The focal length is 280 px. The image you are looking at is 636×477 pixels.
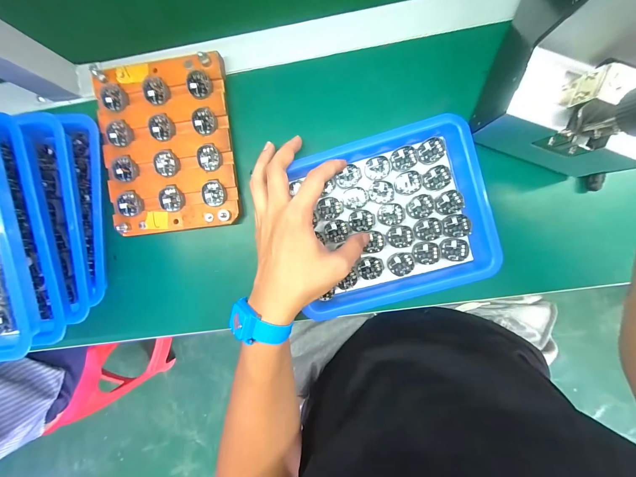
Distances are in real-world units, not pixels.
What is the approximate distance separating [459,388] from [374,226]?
17.3 centimetres

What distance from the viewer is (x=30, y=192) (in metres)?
0.253

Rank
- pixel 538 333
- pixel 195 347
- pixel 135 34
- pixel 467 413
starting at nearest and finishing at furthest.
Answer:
pixel 467 413 < pixel 538 333 < pixel 135 34 < pixel 195 347

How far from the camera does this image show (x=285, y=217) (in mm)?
251

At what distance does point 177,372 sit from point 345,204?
1.249 m

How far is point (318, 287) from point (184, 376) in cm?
124.5

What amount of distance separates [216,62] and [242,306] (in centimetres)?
26.3

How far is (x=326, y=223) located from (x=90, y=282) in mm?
270

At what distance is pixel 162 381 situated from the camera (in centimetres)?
121.1

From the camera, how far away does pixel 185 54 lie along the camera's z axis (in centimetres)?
31.2

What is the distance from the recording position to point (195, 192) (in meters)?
0.312

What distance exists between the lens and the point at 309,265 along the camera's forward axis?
0.249 meters

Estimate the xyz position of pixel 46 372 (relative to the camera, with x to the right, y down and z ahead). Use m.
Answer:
(-0.550, 0.271, 0.567)

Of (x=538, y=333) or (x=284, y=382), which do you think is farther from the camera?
(x=538, y=333)

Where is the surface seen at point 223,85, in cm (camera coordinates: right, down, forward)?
(-10.5, -16.9, 30.9)

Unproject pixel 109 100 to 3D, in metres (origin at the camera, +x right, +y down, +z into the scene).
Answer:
(-0.232, -0.154, 0.311)

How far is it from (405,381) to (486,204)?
200 mm

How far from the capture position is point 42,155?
0.284 meters

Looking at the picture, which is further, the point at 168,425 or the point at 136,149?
the point at 168,425

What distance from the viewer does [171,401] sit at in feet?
3.976

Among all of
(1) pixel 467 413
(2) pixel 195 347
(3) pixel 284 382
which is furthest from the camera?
(2) pixel 195 347

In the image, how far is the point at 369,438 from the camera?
10.10 inches

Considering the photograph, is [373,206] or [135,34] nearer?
[373,206]
